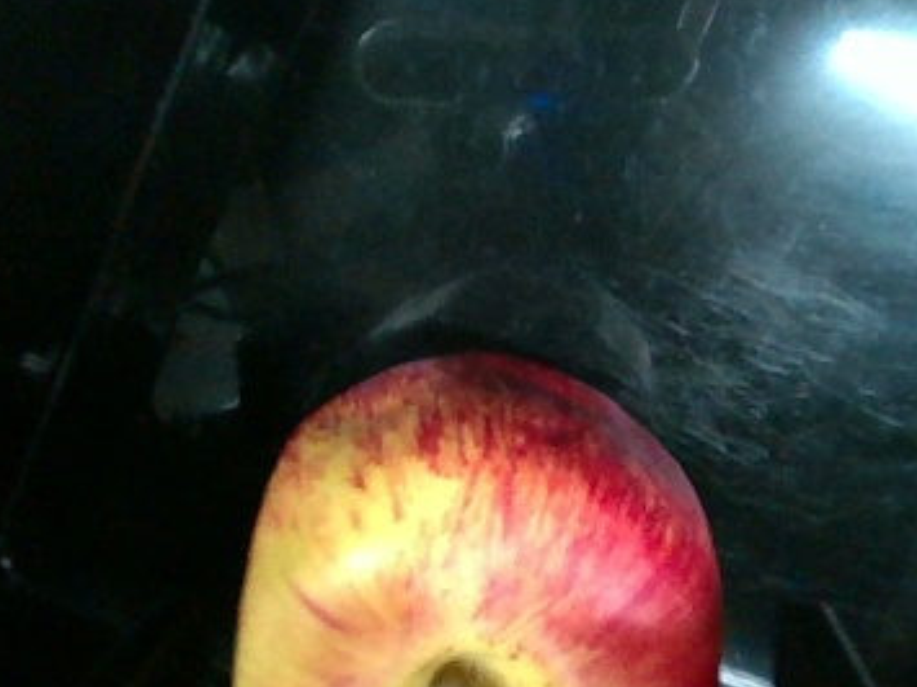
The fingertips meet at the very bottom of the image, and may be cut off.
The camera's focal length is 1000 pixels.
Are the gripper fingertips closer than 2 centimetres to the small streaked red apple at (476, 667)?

no

